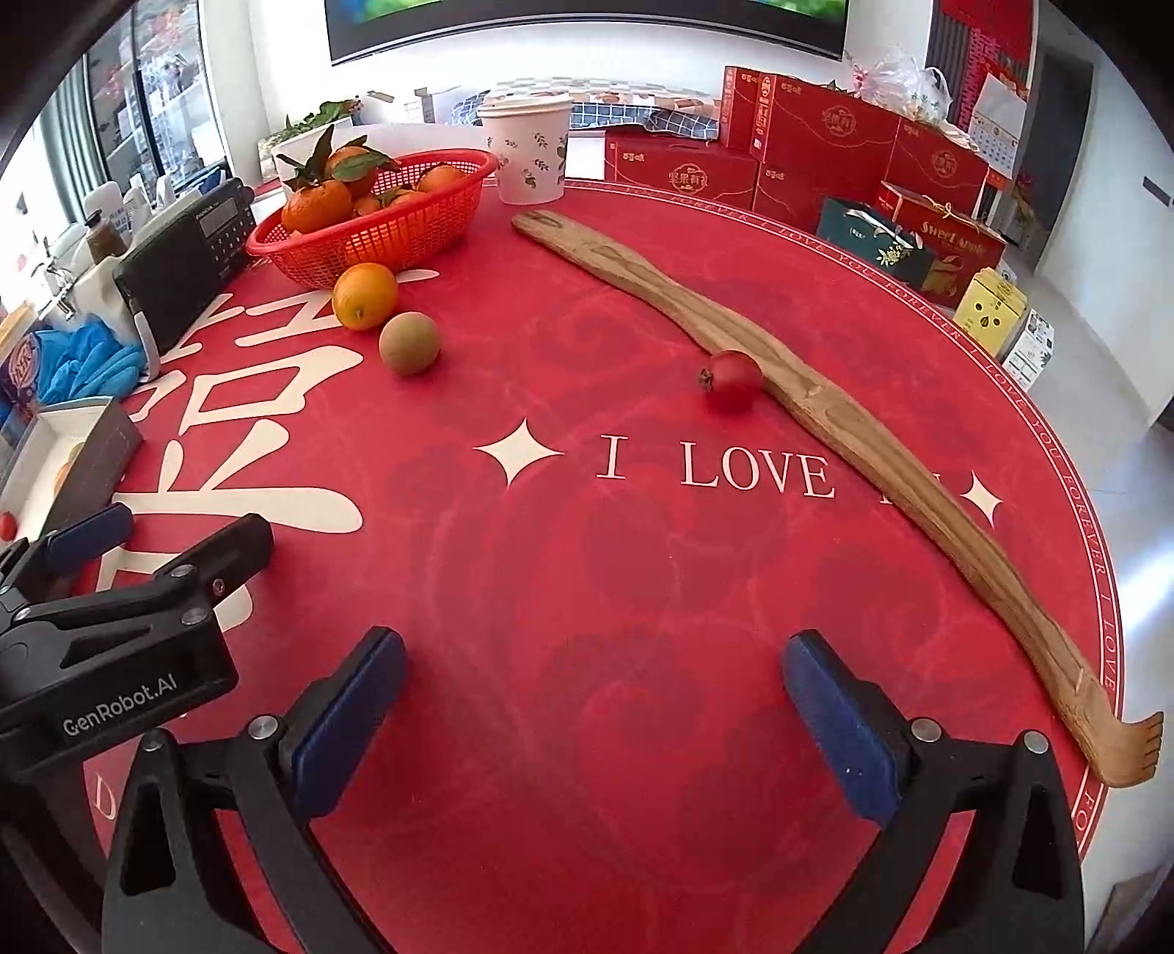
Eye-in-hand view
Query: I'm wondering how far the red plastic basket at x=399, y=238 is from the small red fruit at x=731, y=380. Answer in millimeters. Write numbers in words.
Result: One hundred eighty-five millimetres.
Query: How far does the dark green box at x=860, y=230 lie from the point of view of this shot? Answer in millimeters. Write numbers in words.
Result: Eight hundred two millimetres.
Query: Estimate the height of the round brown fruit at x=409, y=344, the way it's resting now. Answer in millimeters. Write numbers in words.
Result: Twenty-four millimetres.
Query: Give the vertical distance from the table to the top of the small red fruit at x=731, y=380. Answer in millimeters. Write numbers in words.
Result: Nineteen millimetres.
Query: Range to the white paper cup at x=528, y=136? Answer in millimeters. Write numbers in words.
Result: Two hundred thirty-two millimetres.
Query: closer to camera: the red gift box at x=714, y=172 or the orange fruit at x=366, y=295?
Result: The orange fruit.
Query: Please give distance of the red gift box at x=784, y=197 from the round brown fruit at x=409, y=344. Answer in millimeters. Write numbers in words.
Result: One thousand two hundred eighty-three millimetres.
